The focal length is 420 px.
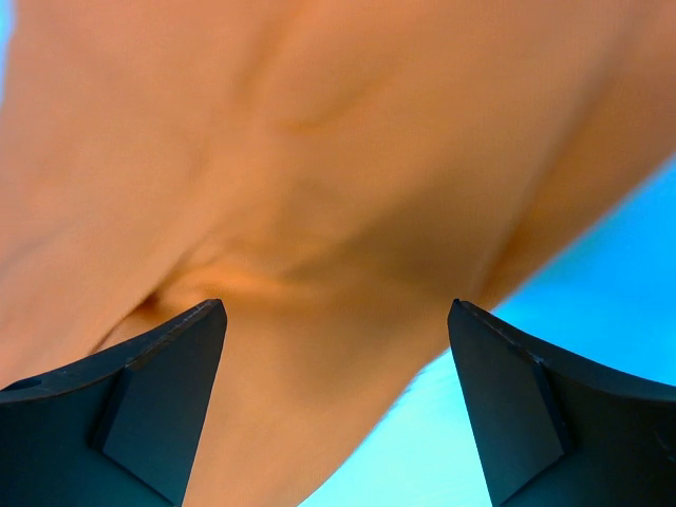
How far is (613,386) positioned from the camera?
0.231 ft

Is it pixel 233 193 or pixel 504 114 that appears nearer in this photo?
pixel 504 114

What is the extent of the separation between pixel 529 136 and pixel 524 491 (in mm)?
115

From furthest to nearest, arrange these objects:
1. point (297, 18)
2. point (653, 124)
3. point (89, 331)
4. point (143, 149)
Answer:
point (89, 331) > point (143, 149) > point (297, 18) > point (653, 124)

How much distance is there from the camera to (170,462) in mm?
103

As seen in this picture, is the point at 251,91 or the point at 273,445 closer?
the point at 251,91

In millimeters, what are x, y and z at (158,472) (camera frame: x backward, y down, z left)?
(-96, 52, 41)

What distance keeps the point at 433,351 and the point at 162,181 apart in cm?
15.4

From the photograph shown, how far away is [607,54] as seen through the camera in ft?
0.448

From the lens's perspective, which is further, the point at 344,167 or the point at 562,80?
the point at 344,167

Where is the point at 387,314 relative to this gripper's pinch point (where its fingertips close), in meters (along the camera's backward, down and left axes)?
(-0.034, 0.007, -0.023)

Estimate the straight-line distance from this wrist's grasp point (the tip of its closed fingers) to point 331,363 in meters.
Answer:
0.058

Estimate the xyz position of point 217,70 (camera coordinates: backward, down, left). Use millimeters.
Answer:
(-181, -79, 51)

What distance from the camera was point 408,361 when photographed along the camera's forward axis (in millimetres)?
187

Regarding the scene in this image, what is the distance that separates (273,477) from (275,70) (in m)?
0.210

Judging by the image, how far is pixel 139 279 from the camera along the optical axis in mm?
223

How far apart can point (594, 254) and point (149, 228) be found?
0.202 meters

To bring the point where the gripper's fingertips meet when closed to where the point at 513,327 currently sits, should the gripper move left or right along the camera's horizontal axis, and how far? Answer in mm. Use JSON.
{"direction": "right", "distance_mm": 48}

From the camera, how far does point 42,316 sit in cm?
25.0

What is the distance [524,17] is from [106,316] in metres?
0.247

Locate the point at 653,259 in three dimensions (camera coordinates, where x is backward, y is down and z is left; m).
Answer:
(-0.146, 0.003, -0.114)

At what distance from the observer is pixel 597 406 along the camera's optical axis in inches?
2.48

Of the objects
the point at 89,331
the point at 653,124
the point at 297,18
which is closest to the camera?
the point at 653,124

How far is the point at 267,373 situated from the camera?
20.9 centimetres

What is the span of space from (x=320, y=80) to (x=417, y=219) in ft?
0.232

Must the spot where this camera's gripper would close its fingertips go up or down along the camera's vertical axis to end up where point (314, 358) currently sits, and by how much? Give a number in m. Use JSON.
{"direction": "down", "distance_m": 0.030}

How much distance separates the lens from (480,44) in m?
0.151
